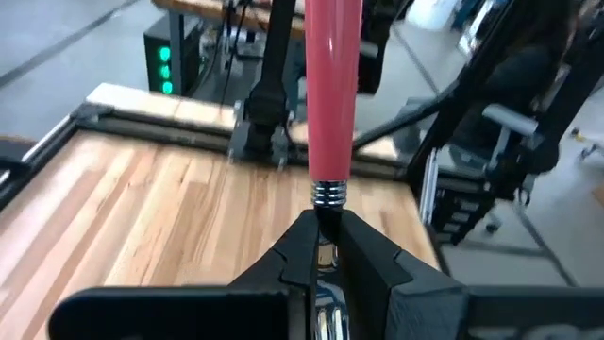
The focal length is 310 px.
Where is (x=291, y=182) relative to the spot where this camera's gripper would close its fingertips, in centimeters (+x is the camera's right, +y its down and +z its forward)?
(-3.8, 0.2, 54.0)

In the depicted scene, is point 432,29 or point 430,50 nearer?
point 430,50

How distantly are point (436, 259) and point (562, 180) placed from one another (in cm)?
302.2

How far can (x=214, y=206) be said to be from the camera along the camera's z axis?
1.831ft

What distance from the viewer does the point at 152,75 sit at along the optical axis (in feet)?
6.723

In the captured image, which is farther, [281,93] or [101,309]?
[281,93]

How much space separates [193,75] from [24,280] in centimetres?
206.3

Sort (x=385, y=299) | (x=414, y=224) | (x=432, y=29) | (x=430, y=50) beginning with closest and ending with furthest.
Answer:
(x=385, y=299), (x=414, y=224), (x=430, y=50), (x=432, y=29)

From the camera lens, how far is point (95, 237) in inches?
18.19

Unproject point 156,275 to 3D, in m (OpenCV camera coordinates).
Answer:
(-0.215, 0.149, 0.441)

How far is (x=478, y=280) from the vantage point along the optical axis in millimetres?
1671

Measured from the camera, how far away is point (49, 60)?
219.6 centimetres

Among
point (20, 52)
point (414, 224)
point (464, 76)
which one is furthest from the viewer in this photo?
point (20, 52)

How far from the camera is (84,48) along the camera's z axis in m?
2.429

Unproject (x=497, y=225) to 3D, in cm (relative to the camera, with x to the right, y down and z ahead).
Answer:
(128.7, 34.9, 201.5)

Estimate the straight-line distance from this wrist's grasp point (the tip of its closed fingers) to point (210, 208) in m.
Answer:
0.480

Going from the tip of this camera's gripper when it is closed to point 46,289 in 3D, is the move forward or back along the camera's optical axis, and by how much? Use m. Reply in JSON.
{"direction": "forward", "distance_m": 0.285}

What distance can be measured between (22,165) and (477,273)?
1966 millimetres

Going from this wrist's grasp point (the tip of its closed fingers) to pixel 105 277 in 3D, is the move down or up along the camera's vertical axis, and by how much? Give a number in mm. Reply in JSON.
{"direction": "down", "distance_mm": 127}

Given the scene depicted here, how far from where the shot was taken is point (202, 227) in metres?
0.520

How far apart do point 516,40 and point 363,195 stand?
0.386 metres

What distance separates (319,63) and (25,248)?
0.542m

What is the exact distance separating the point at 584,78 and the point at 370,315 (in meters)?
0.741

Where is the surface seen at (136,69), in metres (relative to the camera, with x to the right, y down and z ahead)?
(-1.314, -0.808, 2.372)

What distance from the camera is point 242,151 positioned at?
0.652 meters

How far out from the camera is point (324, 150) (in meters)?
0.091

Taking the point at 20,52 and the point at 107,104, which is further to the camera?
the point at 20,52
